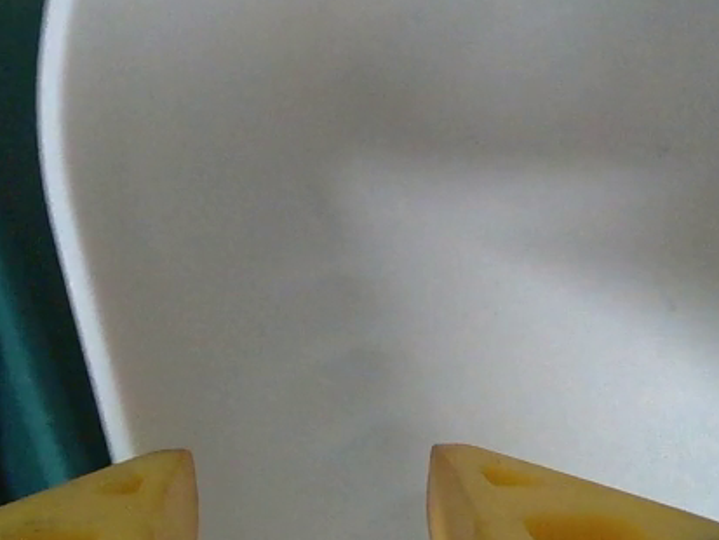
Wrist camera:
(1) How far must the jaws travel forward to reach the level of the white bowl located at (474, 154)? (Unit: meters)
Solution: Approximately 0.051 m.
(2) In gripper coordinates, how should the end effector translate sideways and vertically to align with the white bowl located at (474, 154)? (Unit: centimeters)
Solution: 3.1 cm right, then 2.9 cm up.
